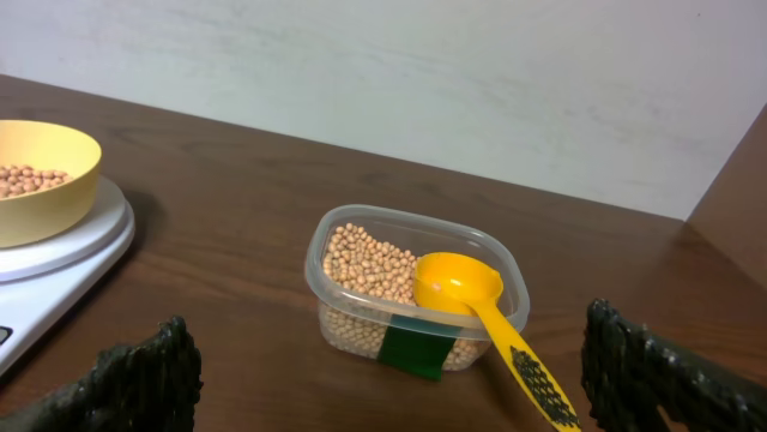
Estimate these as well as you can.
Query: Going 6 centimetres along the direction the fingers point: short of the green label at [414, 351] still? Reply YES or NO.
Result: YES.
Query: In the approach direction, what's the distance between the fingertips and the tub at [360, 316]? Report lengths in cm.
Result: About 12.2 centimetres.
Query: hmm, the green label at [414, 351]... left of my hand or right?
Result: Right.
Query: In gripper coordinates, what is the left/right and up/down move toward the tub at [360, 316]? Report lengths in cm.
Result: Left: 1.3 centimetres / down: 8.7 centimetres.
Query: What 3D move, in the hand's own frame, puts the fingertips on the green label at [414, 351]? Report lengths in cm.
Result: Right: 2.3 centimetres / down: 12.7 centimetres / forward: 13.4 centimetres.
